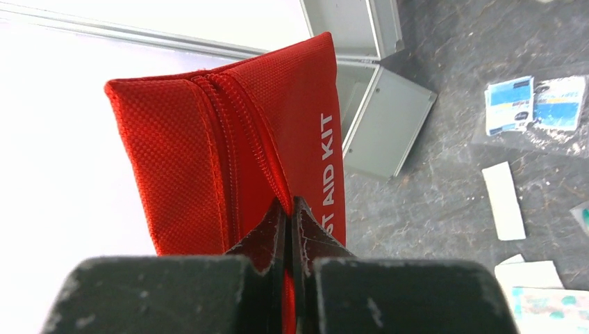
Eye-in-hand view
Query: how far away is point (218, 107) from the camera in this shot
Answer in a sentence.
Result: From where the picture was taken, point (218, 107) is about 9.5 centimeters away.
Query: Judging by depth only, is point (509, 102) nearer to the viewer than point (139, 142)? Reply YES or NO.
Result: NO
Query: Is point (444, 158) farther from the camera than point (117, 27), or is it the other way around? Answer in a sentence.
Result: Given point (444, 158) and point (117, 27), the farther one from the lens is point (117, 27).
Query: closer to camera: point (224, 90) or point (560, 298)? Answer in a sentence.
Result: Between point (224, 90) and point (560, 298), the one that comes first in depth is point (224, 90).
Query: How far does point (444, 158) sit from point (224, 90)? Answer in a sentence.
Result: Measured point to point, point (224, 90) and point (444, 158) are 42.3 centimeters apart.
